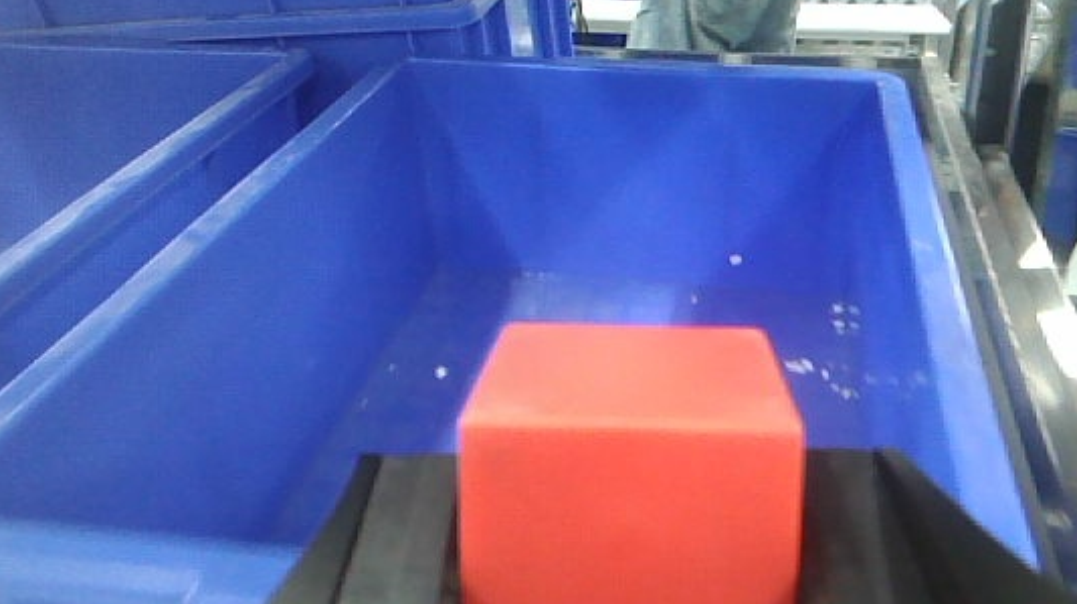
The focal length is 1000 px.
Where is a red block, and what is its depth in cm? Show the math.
Location: (631, 528)
Endpoints: (459, 523), (800, 532)
Size in pixels = √((800 − 459)² + (532 − 523)²) = 341 px
Real size ≈ 3.4 cm
Depth = focal length × real size ÷ size in pixels = 1000 × 3.4 ÷ 341 = 10.0 cm
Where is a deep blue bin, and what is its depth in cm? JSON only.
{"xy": [285, 324], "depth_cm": 53.8}
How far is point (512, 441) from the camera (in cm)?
9.8
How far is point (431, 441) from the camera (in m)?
0.593
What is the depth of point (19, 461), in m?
0.356
